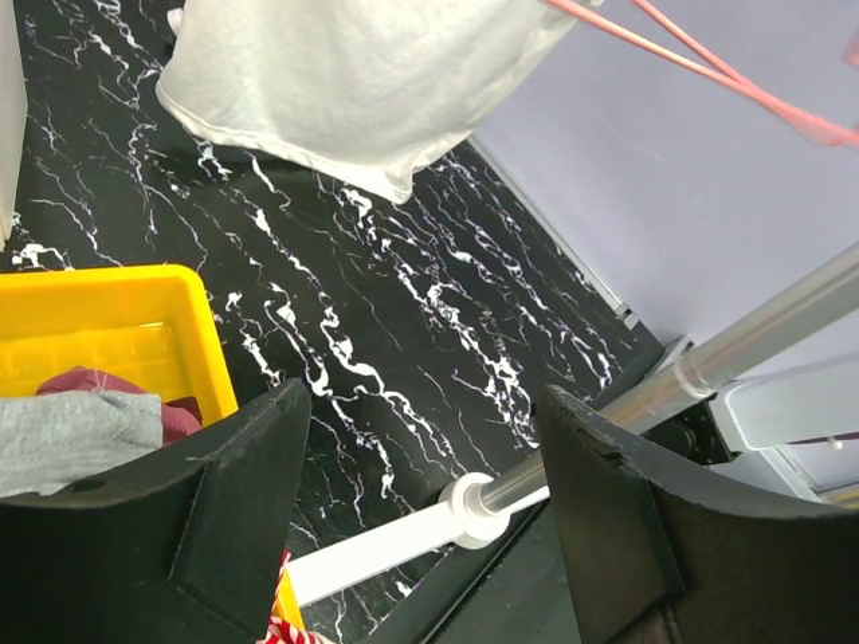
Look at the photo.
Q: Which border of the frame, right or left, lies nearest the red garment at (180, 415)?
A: left
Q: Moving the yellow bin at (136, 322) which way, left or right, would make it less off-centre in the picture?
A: right
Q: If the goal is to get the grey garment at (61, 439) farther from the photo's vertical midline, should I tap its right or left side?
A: right
